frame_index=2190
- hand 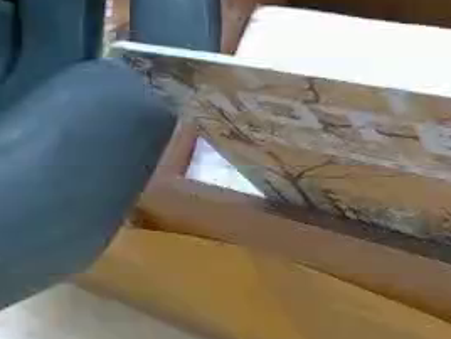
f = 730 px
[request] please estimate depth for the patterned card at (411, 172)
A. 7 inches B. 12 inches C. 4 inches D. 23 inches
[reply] C. 4 inches
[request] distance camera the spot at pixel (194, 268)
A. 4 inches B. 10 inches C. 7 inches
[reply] C. 7 inches
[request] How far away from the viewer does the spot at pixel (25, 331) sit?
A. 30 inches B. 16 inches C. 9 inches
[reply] C. 9 inches
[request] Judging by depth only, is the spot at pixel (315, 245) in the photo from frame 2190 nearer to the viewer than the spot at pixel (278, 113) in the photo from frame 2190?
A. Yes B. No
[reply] B. No
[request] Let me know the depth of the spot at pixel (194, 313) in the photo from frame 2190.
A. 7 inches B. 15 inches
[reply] A. 7 inches
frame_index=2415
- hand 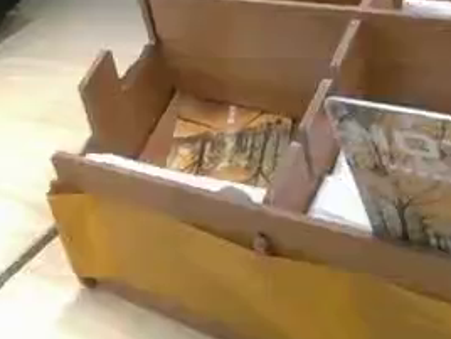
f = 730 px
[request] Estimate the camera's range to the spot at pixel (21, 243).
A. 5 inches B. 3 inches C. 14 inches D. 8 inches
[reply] C. 14 inches
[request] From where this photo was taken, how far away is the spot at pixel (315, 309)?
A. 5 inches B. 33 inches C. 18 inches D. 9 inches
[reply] D. 9 inches
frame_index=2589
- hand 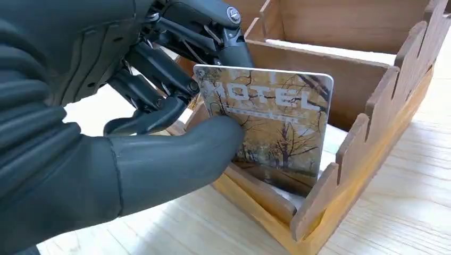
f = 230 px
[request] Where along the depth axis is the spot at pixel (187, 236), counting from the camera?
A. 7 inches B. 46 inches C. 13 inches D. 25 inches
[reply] A. 7 inches
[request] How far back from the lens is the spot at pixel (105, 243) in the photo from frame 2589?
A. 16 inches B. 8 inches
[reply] B. 8 inches
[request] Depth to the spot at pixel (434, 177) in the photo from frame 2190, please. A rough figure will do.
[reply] 4 inches
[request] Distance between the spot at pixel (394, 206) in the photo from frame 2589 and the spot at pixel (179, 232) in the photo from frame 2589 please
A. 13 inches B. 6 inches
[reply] B. 6 inches
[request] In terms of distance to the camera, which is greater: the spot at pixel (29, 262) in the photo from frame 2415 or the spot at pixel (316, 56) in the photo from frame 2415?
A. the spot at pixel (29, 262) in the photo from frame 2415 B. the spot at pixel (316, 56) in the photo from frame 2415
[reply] A. the spot at pixel (29, 262) in the photo from frame 2415
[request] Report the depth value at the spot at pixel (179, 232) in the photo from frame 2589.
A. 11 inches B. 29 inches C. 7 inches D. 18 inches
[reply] C. 7 inches
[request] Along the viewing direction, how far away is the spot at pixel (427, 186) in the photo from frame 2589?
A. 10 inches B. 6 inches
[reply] B. 6 inches
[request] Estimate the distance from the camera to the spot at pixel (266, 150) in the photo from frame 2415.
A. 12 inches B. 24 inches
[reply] A. 12 inches
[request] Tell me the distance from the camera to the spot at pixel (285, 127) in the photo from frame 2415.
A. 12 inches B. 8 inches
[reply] A. 12 inches
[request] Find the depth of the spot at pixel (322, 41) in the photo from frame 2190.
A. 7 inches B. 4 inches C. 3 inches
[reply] A. 7 inches
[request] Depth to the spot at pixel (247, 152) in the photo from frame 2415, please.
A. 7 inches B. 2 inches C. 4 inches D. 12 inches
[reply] D. 12 inches
